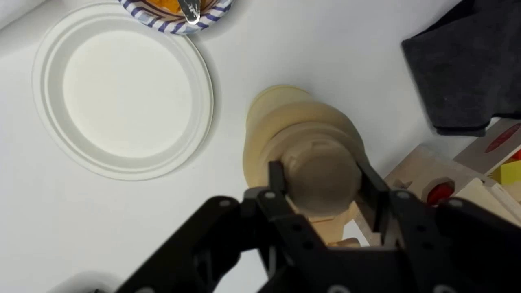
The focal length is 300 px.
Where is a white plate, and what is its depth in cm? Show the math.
Position in the image: (125, 93)
Opposite edges: (36, 55), (206, 136)
Span in the image = √((206 - 36)² + (136 - 55)²) = 188 px
True span ≈ 22.4 cm
Distance = focal length × true span / span in the image = 300 × 22.4 / 188 = 35.7 cm
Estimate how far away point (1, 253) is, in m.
0.455
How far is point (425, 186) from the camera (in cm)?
35.2
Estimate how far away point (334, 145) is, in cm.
15.5
